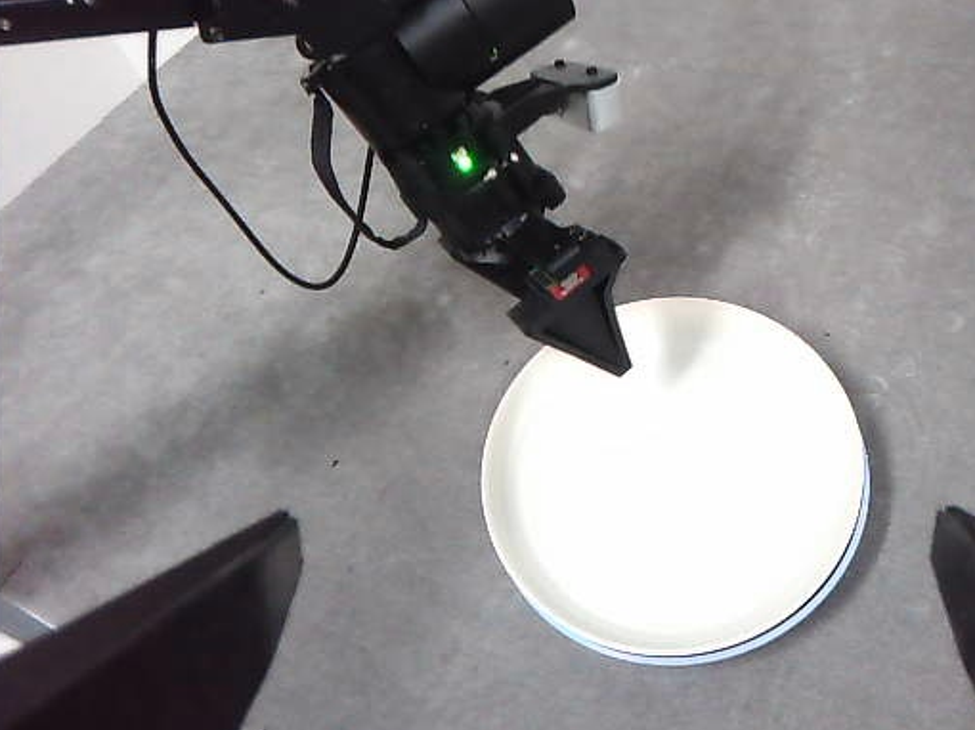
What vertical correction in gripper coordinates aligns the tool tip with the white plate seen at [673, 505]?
down by 0.187 metres
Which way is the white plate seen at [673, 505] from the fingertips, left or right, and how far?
right by 0.031 metres
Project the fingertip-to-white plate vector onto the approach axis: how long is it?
0.299 metres
